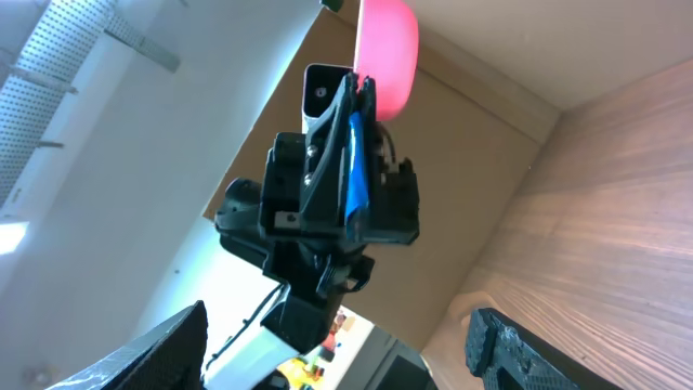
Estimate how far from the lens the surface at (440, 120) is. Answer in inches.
That's 38.2 inches.
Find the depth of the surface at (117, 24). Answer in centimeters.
I'd say 180.0 centimeters.
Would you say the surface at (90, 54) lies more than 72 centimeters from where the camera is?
yes
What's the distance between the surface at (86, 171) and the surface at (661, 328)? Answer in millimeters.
Straight line: 2697 millimeters.
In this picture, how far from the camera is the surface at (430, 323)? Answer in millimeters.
Roughly 979 millimeters.
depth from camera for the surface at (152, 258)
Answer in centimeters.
It's roughly 224.1 centimeters from the lens.
